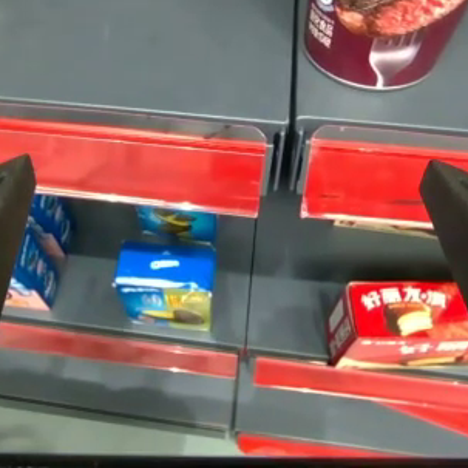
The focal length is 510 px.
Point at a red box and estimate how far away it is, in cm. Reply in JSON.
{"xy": [399, 320], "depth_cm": 47.8}
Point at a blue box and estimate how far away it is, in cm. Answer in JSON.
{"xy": [164, 274], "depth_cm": 49.5}
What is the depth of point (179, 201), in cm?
25.2
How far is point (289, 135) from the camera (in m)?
0.237
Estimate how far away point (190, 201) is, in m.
0.251
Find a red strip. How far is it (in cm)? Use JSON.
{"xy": [284, 374], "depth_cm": 57.9}
